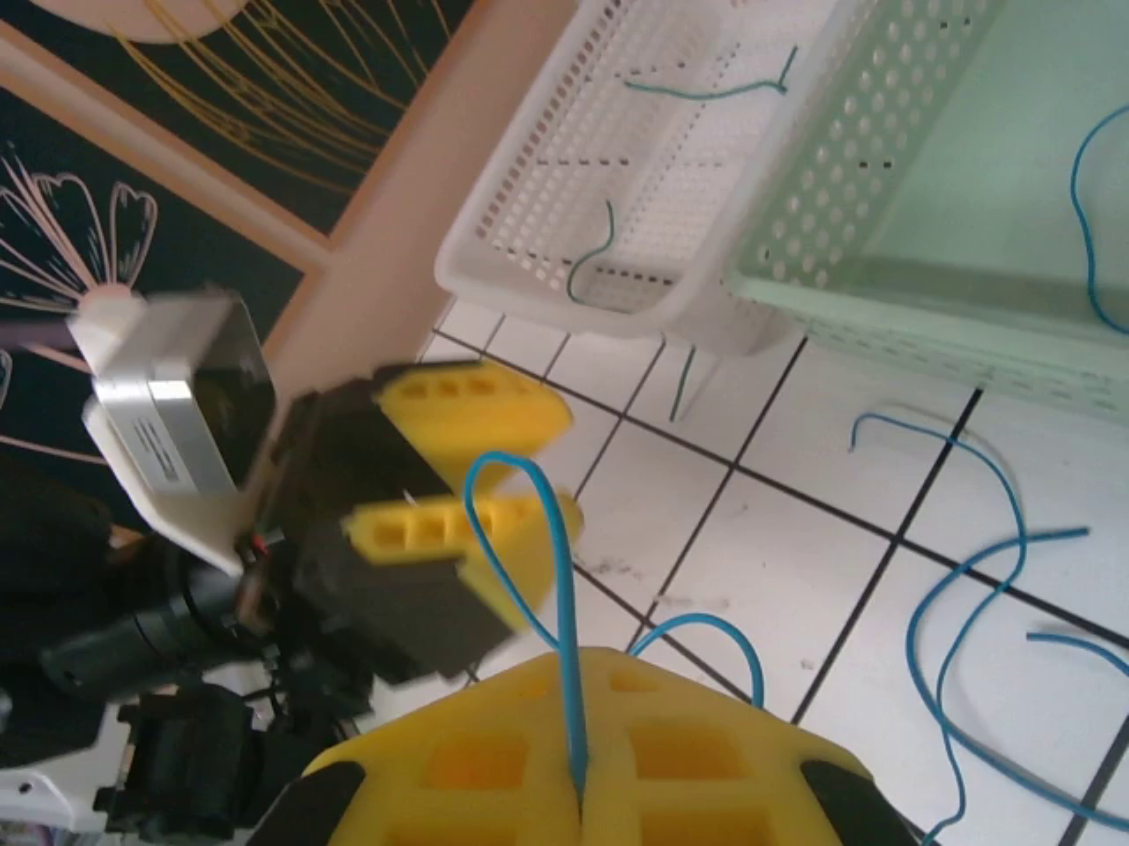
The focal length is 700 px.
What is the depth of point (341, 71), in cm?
66.2
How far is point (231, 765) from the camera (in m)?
0.433
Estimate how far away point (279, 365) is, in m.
0.710
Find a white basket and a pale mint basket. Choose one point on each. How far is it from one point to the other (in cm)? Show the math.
White basket: pixel (590, 140), depth ≈ 55.4 cm
Pale mint basket: pixel (911, 224), depth ≈ 37.4 cm
Gap across the image ≈ 20.6 cm
Depth gap = 55.4 − 37.4 = 18.0 cm
Distance = √(gap across the image² + depth gap²) = √(20.6² + 18.0²) = 27.4 cm
